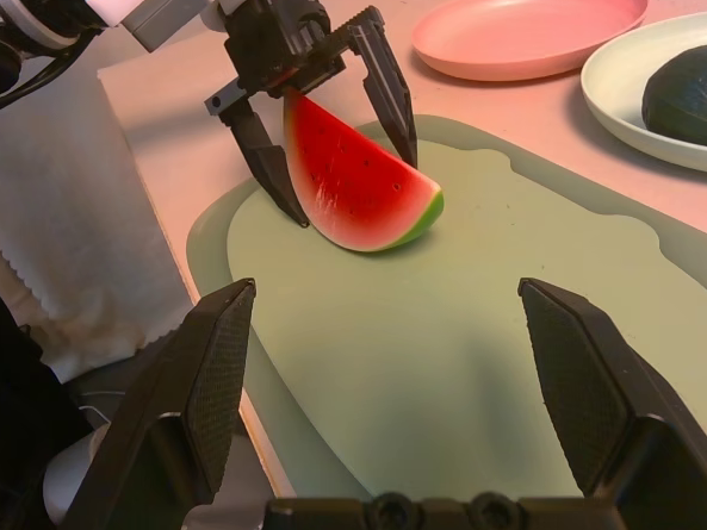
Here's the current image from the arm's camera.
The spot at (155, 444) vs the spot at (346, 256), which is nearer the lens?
spot at (155, 444)
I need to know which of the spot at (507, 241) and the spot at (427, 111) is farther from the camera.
spot at (427, 111)
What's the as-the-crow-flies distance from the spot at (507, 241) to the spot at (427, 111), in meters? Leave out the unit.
0.172
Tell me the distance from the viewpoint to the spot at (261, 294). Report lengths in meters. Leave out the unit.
0.260
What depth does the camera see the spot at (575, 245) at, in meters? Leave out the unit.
0.242
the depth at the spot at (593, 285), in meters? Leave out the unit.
0.221
